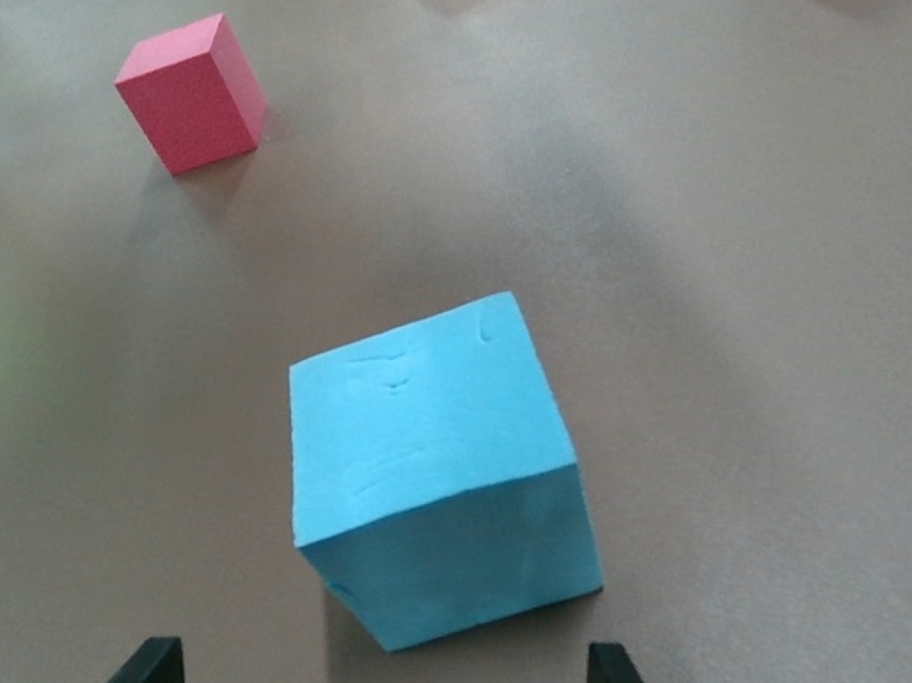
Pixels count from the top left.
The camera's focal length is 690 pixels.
Does the block at (442, 520) fit in 1 in of space side to side? Return a boolean.
false
Estimate the distance from the camera to the block at (442, 520). I need it in inches.
approx. 6 in
